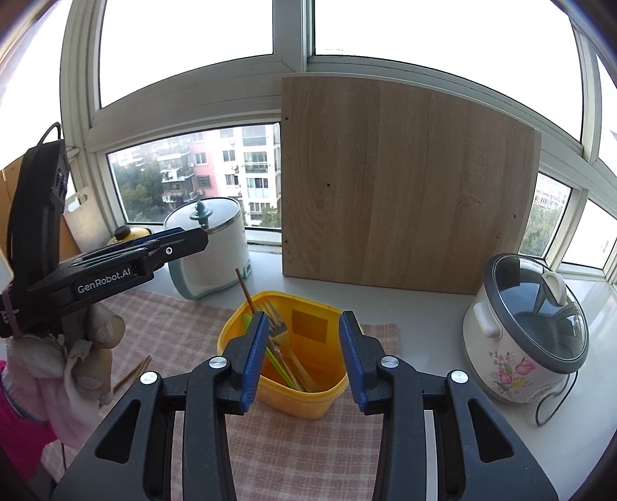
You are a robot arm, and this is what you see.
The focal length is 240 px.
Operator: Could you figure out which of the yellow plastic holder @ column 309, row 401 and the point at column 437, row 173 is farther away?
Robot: the point at column 437, row 173
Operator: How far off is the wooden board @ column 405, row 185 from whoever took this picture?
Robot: 38.8 cm
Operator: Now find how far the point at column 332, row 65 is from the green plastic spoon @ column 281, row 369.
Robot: 53.7 cm
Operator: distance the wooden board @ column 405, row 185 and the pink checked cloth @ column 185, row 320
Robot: 48.9 cm
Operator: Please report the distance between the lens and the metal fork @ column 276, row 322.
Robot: 27.7 cm
